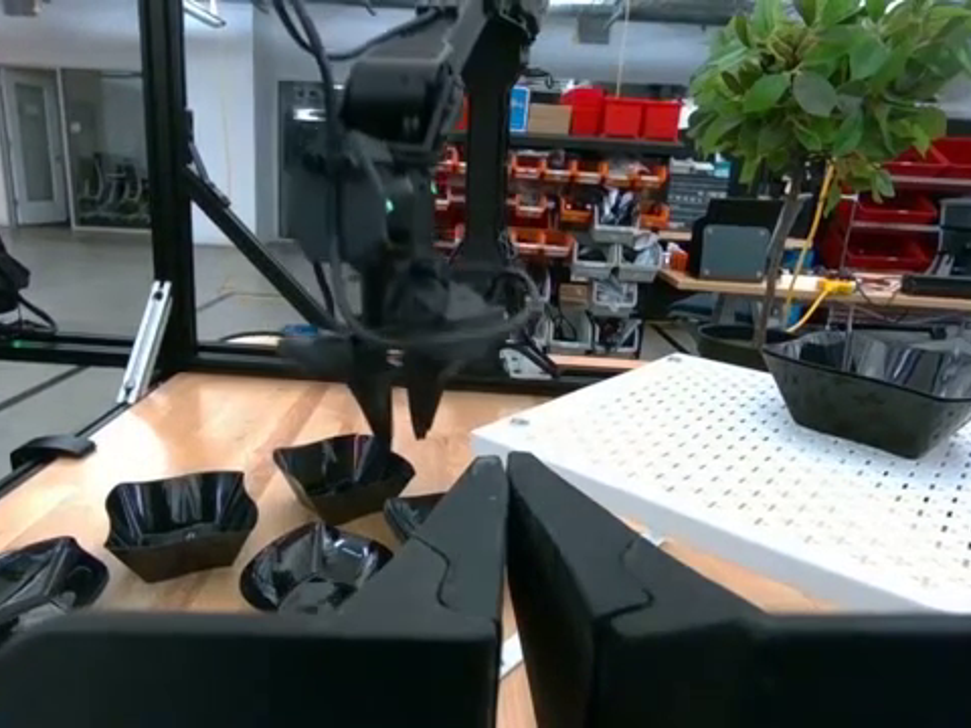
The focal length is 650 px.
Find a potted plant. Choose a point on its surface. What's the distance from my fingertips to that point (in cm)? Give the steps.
Where the fingertips would meet: pixel (496, 477), depth: about 10.9 cm
Potted plant: pixel (820, 81), depth: about 50.3 cm
Forward = object depth - fingertip depth = 50.3 - 10.9 = 39.4 cm
Right of the fingertips: about 29.2 cm
Down from the fingertips: about -24.1 cm
Total distance = sqrt(forward^2 + right^2 + down^2) = sqrt(39.4^2 + 29.2^2 + (-24.1)^2) = 54.6 cm
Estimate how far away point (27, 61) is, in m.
4.462
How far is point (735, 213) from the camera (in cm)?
228.3
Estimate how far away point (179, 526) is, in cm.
43.8
